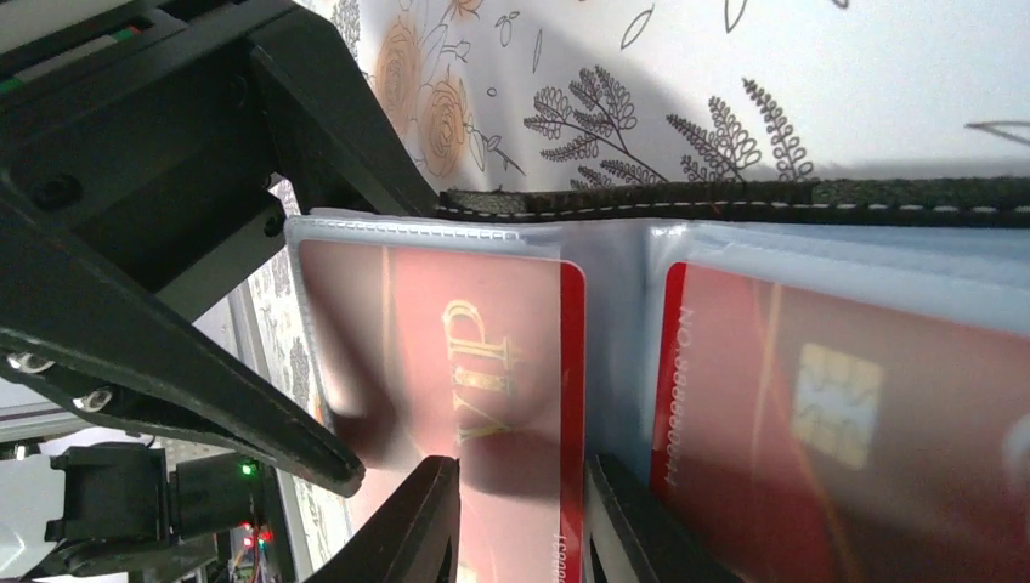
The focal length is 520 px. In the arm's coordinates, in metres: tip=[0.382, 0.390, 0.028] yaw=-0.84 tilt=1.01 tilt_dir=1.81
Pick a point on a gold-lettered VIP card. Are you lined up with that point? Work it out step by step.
Gold-lettered VIP card: at (474, 366)
Going straight down, the gripper lands at: (527, 481)
Offset right in the picture ≈ 0.000 m
Offset up in the picture ≈ 0.022 m
Picture right, in the arm's axes = (cos(yaw), sin(yaw)) = (cos(-0.84), sin(-0.84)) = (0.667, -0.745)
Picture up, in the arm's axes = (-sin(yaw), cos(yaw)) = (0.745, 0.667)
Move = offset right * picture right + offset up * picture up = 0.000 * (0.667, -0.745) + 0.022 * (0.745, 0.667) = (0.016, 0.015) m
Goal = tip + move = (0.382, 0.390) + (0.016, 0.015) = (0.398, 0.405) m
Length of the move = sqrt(0.016^2 + 0.015^2) = 0.022 m
Lined up (within 0.02 m)? 0.022 >= 0.02, so no
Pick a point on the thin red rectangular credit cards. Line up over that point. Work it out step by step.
Thin red rectangular credit cards: at (852, 401)
Going straight down, the gripper lands at: (527, 481)
Offset right in the picture ≈ 0.051 m
Offset up in the picture ≈ 0.024 m
Picture right, in the arm's axes = (cos(yaw), sin(yaw)) = (cos(-0.84), sin(-0.84)) = (0.667, -0.745)
Picture up, in the arm's axes = (-sin(yaw), cos(yaw)) = (0.745, 0.667)
Move = offset right * picture right + offset up * picture up = 0.051 * (0.667, -0.745) + 0.024 * (0.745, 0.667) = (0.052, -0.022) m
Goal = tip + move = (0.382, 0.390) + (0.052, -0.022) = (0.434, 0.368) m
Length of the move = sqrt(0.052^2 + (-0.022)^2) = 0.056 m
Lined up before the move (within 0.02 m)? 0.056 >= 0.02, so no
